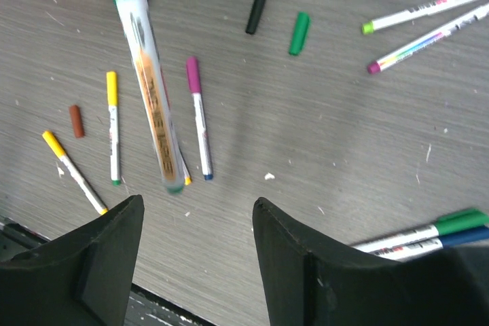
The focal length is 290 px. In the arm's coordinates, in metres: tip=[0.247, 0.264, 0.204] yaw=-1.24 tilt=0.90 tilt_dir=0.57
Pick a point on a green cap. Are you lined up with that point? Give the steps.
Green cap: pixel (468, 219)
Spot straight below the gripper: (247, 181)
Error right in the image ≈ 0.205 m
Error up in the image ≈ -0.031 m
Image right, in the arm's axes = (cos(yaw), sin(yaw)) = (cos(-1.24), sin(-1.24)) = (0.325, -0.946)
Image up, in the arm's axes = (-sin(yaw), cos(yaw)) = (0.946, 0.325)
Move = error right * image right + error up * image up = 0.205 * (0.325, -0.946) + (-0.031) * (0.946, 0.325) = (0.037, -0.204) m
New position = tip + move = (0.247, 0.264) + (0.037, -0.204) = (0.284, 0.060) m
Distance to move = sqrt(0.037^2 + (-0.204)^2) = 0.207 m
Lined up (within 0.02 m)? 0.207 >= 0.02, so no
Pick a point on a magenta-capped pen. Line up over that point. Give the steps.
Magenta-capped pen: pixel (193, 81)
Spot straight below the gripper: (247, 181)
Error right in the image ≈ -0.058 m
Error up in the image ≈ 0.113 m
Image right, in the arm's axes = (cos(yaw), sin(yaw)) = (cos(-1.24), sin(-1.24)) = (0.325, -0.946)
Image up, in the arm's axes = (-sin(yaw), cos(yaw)) = (0.946, 0.325)
Move = error right * image right + error up * image up = -0.058 * (0.325, -0.946) + 0.113 * (0.946, 0.325) = (0.088, 0.092) m
New position = tip + move = (0.247, 0.264) + (0.088, 0.092) = (0.335, 0.356) m
Distance to move = sqrt(0.088^2 + 0.092^2) = 0.127 m
Already lined up (within 0.02 m)? 0.127 >= 0.02, so no
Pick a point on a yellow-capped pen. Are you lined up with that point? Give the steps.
Yellow-capped pen: pixel (112, 76)
Spot straight below the gripper: (247, 181)
Error right in the image ≈ -0.164 m
Error up in the image ≈ 0.129 m
Image right, in the arm's axes = (cos(yaw), sin(yaw)) = (cos(-1.24), sin(-1.24)) = (0.325, -0.946)
Image up, in the arm's axes = (-sin(yaw), cos(yaw)) = (0.946, 0.325)
Move = error right * image right + error up * image up = -0.164 * (0.325, -0.946) + 0.129 * (0.946, 0.325) = (0.069, 0.197) m
New position = tip + move = (0.247, 0.264) + (0.069, 0.197) = (0.316, 0.461) m
Distance to move = sqrt(0.069^2 + 0.197^2) = 0.209 m
Lined up (within 0.02 m)? 0.209 >= 0.02, so no
